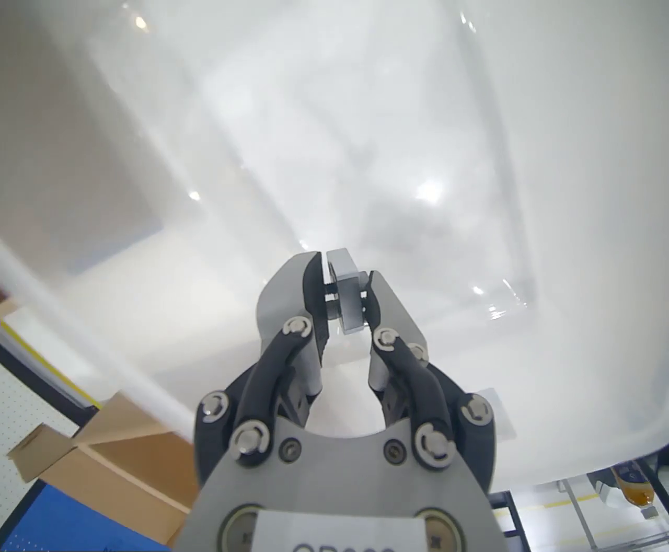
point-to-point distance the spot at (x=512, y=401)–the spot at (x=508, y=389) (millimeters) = 23
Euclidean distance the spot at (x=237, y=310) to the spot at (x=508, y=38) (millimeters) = 229
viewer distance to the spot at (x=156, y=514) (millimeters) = 409
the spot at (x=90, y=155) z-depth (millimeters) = 145
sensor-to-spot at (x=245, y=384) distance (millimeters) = 81
